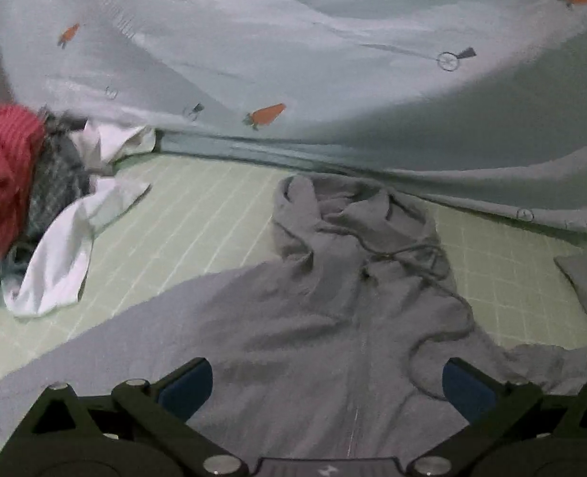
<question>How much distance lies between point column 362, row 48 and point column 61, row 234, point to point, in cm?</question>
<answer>Close to 47.7 centimeters.</answer>
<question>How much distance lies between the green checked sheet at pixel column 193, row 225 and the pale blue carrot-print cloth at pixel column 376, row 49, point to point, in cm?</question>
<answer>Close to 34.7 centimeters.</answer>
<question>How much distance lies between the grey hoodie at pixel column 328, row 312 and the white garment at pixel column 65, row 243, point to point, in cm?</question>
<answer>Close to 35.8 centimeters.</answer>
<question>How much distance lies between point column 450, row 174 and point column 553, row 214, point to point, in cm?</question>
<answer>Close to 18.9 centimeters.</answer>
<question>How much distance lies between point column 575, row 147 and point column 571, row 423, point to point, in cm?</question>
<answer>Close to 50.5 centimeters.</answer>
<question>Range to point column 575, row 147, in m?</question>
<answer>Maybe 0.378 meters.</answer>
